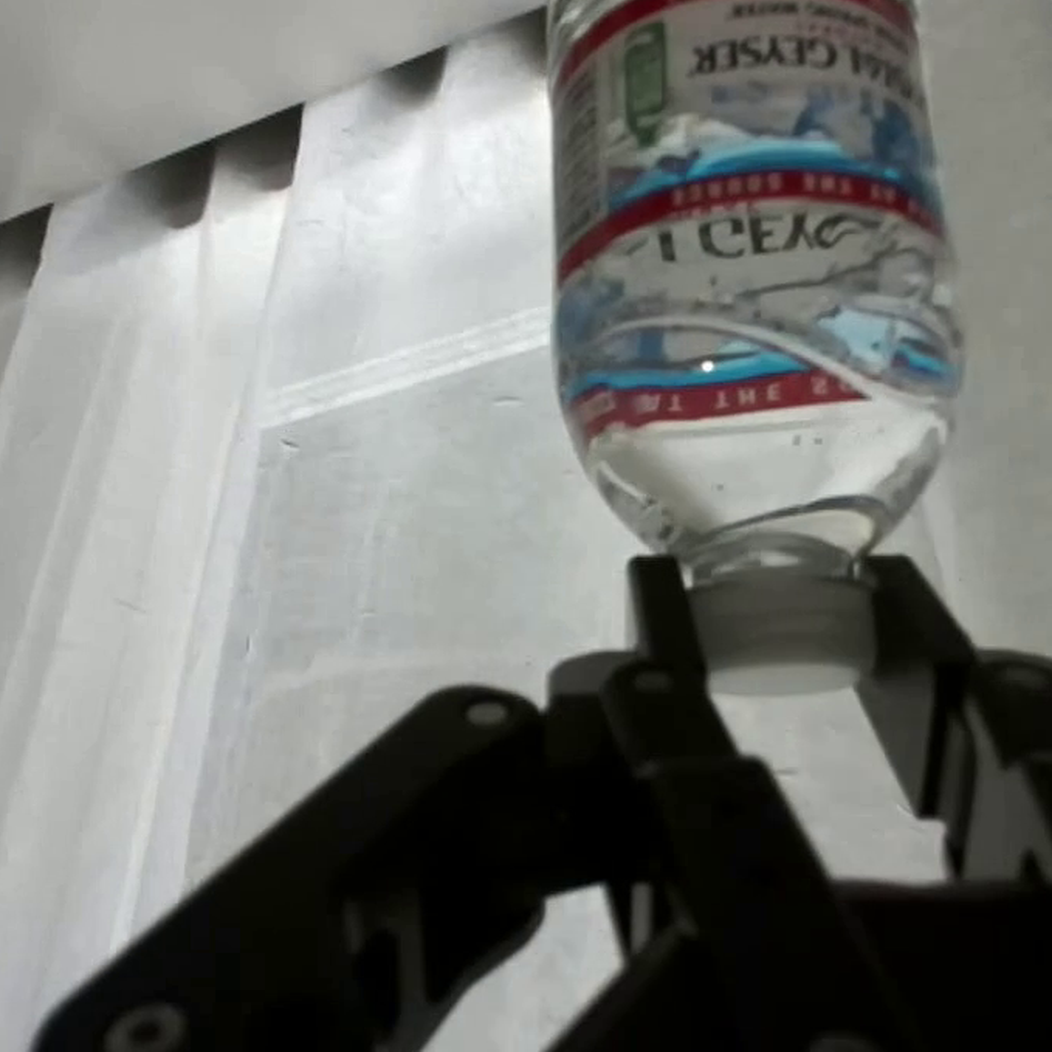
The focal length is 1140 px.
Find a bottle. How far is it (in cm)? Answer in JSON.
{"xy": [758, 333], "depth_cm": 15.5}
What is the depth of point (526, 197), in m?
0.47
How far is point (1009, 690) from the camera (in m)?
0.12
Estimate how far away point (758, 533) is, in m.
0.16
